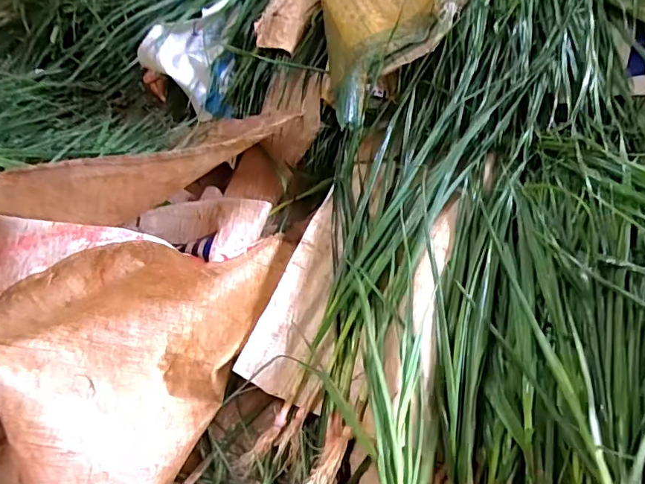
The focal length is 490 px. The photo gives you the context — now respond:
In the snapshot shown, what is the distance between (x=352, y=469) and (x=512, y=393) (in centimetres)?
20.3

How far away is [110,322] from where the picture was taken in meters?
0.625

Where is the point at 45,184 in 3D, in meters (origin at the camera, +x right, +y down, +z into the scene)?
(-0.330, -0.069, 0.582)

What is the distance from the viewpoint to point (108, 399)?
0.580 metres

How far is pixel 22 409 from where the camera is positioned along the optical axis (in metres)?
0.514

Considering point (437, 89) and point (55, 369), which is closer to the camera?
point (55, 369)

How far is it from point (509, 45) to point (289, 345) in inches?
22.84

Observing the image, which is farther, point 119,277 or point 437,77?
point 437,77

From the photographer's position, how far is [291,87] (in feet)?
2.924

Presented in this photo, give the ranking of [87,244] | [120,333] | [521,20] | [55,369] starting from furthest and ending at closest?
[521,20] → [120,333] → [55,369] → [87,244]

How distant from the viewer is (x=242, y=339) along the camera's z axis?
26.33 inches

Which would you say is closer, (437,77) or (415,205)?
(415,205)

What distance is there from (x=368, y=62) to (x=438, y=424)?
0.535 meters

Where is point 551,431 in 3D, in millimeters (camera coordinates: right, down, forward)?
(230, 189, 489)

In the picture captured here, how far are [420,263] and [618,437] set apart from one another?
28.9 centimetres

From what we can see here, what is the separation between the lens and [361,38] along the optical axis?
31.54 inches

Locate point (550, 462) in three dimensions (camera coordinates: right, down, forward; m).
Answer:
(0.224, 0.215, 0.478)

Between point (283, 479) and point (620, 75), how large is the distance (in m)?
0.769

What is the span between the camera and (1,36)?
1.227 meters

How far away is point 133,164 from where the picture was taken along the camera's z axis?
64.0cm

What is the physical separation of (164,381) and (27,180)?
298mm

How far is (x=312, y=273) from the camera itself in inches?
29.02

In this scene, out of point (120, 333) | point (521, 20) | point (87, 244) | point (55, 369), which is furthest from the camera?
point (521, 20)
